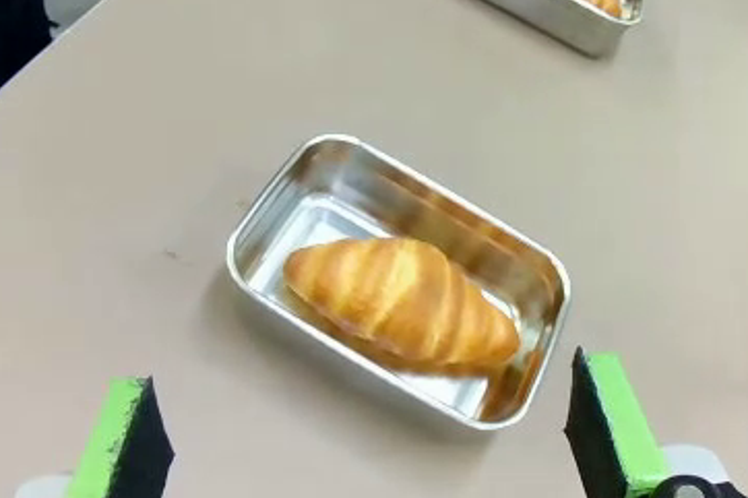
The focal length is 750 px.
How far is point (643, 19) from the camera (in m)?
0.72
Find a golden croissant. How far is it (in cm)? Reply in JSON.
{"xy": [393, 292], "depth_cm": 42.2}
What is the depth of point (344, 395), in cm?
42.1
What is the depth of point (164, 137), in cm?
49.8
